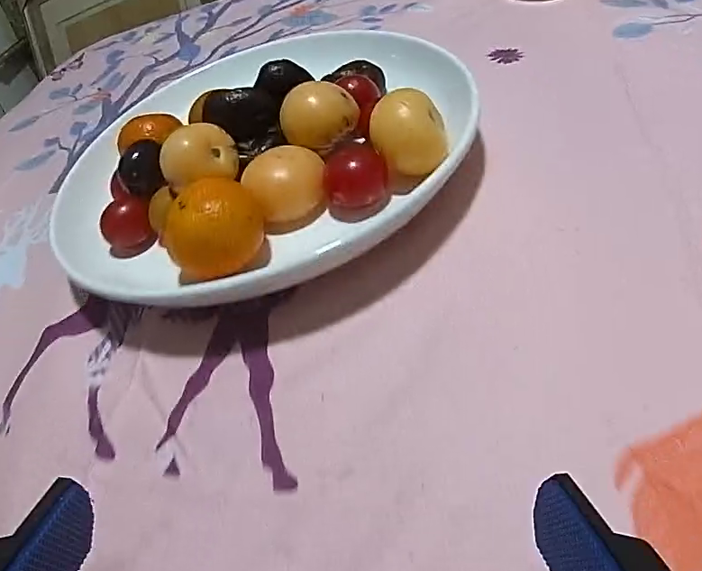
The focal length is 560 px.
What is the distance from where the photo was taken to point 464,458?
0.181 meters

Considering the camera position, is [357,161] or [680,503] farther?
[357,161]

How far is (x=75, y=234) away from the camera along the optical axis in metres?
0.295

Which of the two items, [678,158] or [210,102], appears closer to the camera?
[678,158]

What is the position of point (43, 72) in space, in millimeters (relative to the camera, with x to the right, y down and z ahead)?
(-929, -676, 1432)

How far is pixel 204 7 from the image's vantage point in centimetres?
64.6

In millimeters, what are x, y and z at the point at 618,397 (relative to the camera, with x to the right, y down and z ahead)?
(97, 38, 180)

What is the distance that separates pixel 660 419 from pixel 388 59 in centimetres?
28.0

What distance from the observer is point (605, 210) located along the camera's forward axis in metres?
0.244

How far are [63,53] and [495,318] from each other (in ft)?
5.429

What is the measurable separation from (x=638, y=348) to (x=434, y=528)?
102 millimetres

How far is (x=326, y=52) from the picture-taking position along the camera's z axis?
38.1cm

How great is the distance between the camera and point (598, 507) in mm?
156

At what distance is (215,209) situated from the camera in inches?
9.29

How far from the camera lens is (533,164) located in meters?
0.278

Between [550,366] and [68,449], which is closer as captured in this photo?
[550,366]

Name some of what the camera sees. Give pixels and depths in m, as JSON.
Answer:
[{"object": "orange", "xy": [215, 225], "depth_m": 0.235}]

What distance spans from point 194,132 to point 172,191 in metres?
0.035
